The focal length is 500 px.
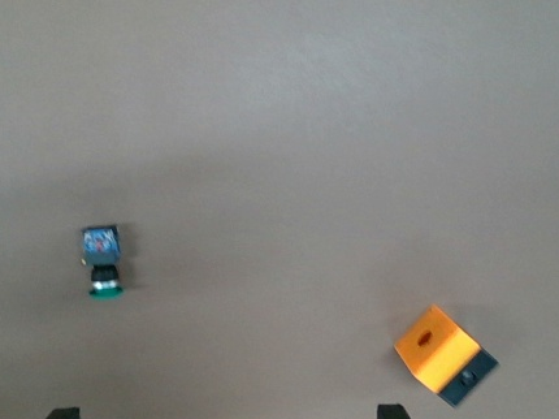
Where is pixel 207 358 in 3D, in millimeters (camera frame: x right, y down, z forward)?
(-87, 179, 593)

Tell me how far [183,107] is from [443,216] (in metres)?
0.318

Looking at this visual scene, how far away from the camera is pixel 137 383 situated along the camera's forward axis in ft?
1.937

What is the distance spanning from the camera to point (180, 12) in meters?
0.522

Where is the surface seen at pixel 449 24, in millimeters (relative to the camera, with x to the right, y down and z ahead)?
(180, -197, 547)

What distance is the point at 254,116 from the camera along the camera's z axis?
1.797ft

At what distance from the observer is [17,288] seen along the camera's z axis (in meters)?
0.558

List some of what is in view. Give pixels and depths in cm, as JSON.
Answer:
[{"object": "orange block", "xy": [441, 353], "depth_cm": 53.5}, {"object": "green-capped button", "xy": [103, 262], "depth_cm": 53.4}]

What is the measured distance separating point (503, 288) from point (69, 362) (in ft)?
1.727

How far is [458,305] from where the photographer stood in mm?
608

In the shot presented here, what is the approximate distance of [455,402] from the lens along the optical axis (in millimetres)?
547

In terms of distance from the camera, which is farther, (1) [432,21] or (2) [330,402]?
(2) [330,402]

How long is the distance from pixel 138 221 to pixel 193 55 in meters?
0.189

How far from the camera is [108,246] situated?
532 millimetres

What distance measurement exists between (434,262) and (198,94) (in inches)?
13.03

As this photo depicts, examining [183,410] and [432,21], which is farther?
[183,410]

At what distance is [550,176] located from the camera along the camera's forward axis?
1.928 ft
